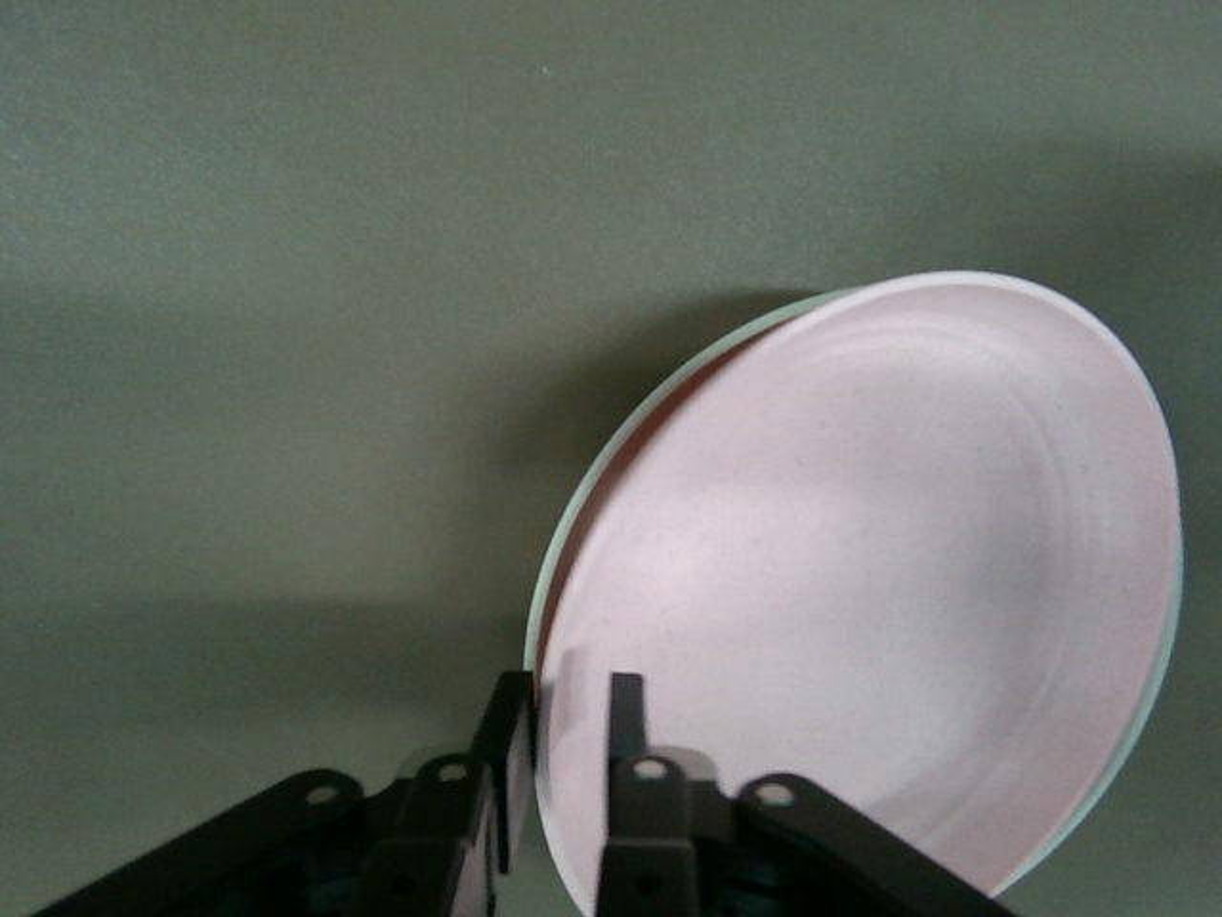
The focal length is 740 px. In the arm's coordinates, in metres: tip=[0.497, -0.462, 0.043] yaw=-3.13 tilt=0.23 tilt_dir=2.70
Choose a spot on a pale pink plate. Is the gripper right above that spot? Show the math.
Pale pink plate: pixel (875, 545)
Where the gripper would land: (560, 711)
Gap right in the image ≈ 0.088 m
Gap up in the image ≈ 0.031 m
Image right, in the arm's axes = (cos(yaw), sin(yaw)) = (cos(-3.13), sin(-3.13)) = (-1.000, -0.012)
Image up, in the arm's axes = (-sin(yaw), cos(yaw)) = (0.012, -1.000)
Move = gap right × image right + gap up × image up = 0.088 × (-1.000, -0.012) + 0.031 × (0.012, -1.000) = (-0.088, -0.032) m
Goal = tip + move = (0.497, -0.462) + (-0.088, -0.032) = (0.409, -0.494) m
Length of the move = √((-0.088)² + (-0.032)²) = 0.094 m
Lined up (within 0.02 m)? 0.094 ≥ 0.02, so no
